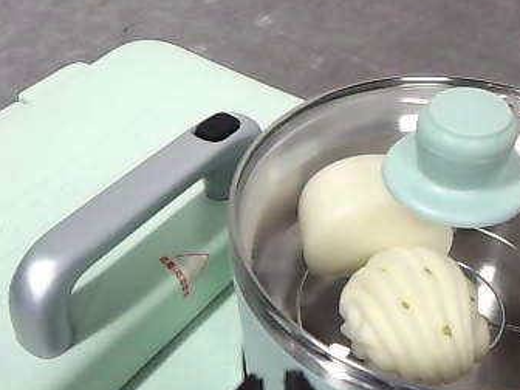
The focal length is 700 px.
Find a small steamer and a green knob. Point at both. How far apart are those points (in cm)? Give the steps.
Small steamer: at (461, 310), depth ≈ 24.8 cm
Green knob: at (461, 160), depth ≈ 21.4 cm
Gap in the image plane ≈ 5.1 cm
Depth gap = 24.8 - 21.4 = 3.4 cm
Total distance = sqrt(gap in the image plane^2 + depth gap^2) = sqrt(5.1^2 + 3.4^2) = 6.1 cm
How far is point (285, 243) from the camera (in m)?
0.288
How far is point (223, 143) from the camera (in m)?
0.304
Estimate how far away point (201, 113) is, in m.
0.384
